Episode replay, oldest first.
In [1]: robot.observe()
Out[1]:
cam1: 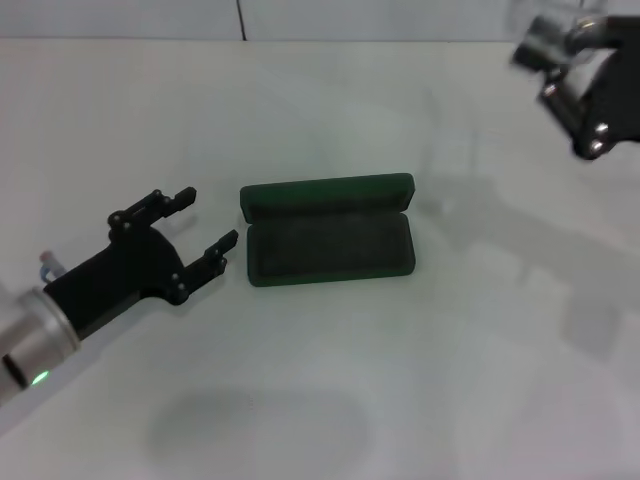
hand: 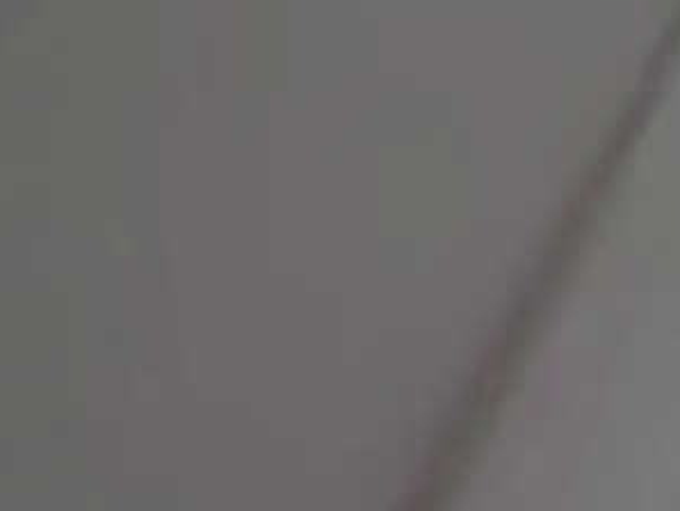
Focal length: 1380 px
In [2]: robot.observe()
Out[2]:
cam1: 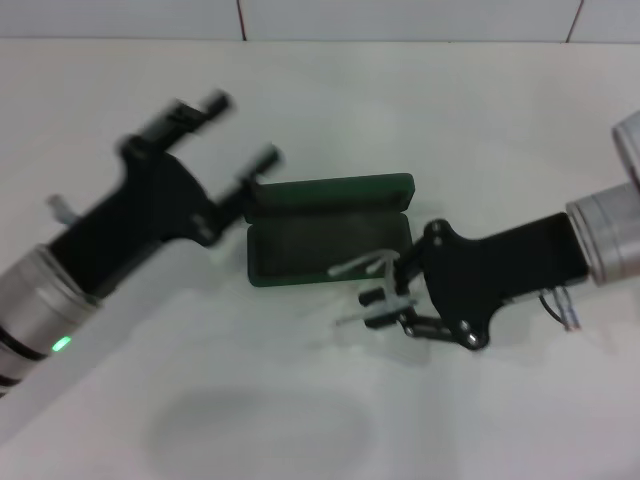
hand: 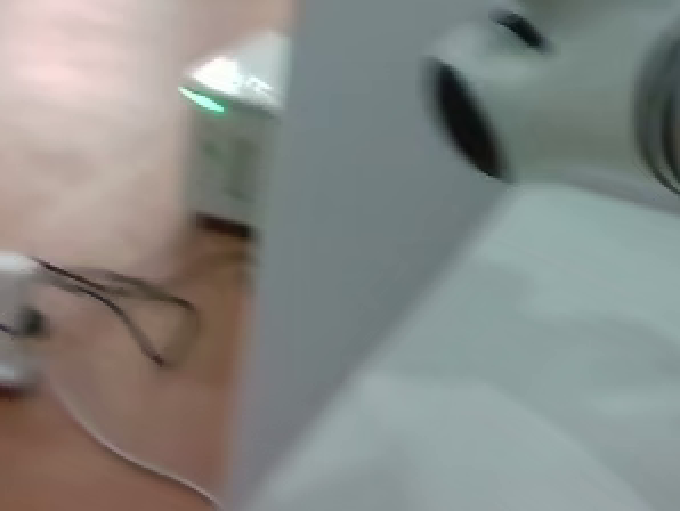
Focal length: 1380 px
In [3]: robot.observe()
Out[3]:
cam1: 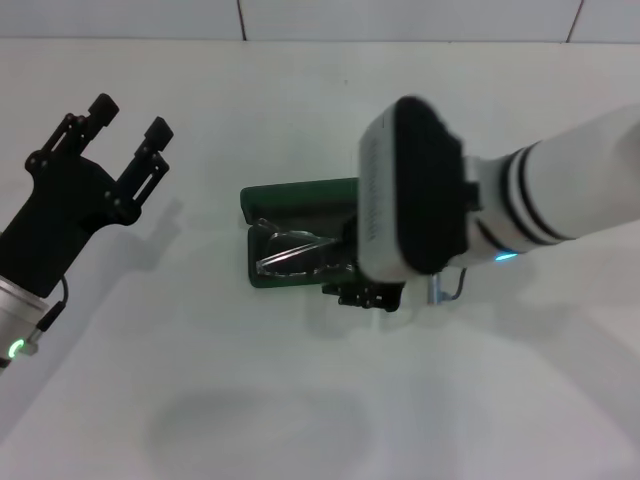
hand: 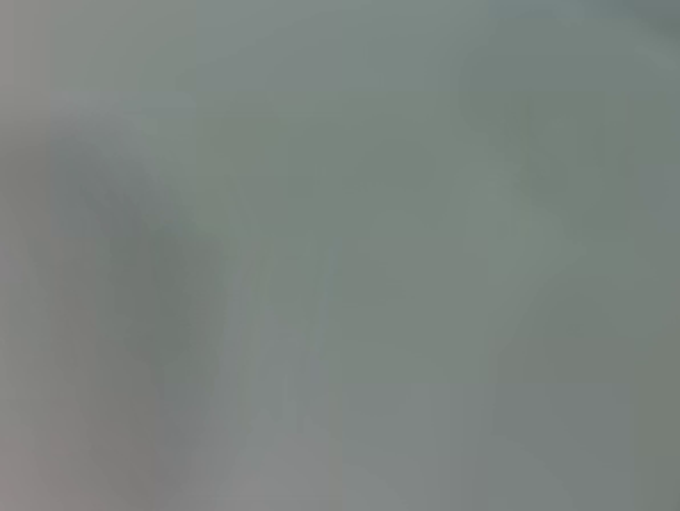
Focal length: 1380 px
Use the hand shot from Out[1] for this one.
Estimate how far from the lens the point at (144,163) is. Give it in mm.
784 mm
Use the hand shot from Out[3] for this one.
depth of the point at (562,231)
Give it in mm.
302 mm
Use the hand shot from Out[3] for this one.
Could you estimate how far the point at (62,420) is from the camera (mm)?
259 mm
